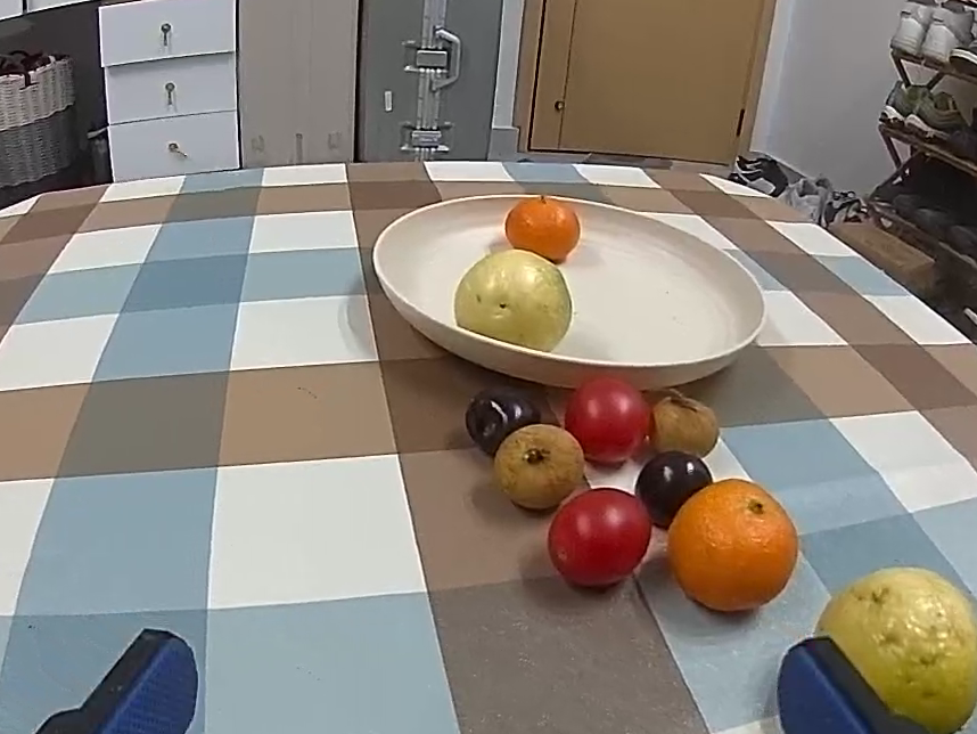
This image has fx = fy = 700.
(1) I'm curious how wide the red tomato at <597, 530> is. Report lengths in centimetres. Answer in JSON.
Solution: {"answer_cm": 3.7}
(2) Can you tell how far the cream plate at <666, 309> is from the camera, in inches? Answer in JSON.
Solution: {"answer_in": 17.3}
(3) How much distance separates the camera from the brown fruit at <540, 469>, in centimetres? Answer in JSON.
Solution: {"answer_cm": 27.0}
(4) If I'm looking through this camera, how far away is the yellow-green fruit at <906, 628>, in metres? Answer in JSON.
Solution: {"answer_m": 0.178}
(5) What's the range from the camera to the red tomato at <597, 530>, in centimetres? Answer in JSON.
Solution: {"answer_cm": 24.1}
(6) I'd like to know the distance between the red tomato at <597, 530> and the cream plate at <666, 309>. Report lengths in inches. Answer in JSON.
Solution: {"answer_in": 9.5}
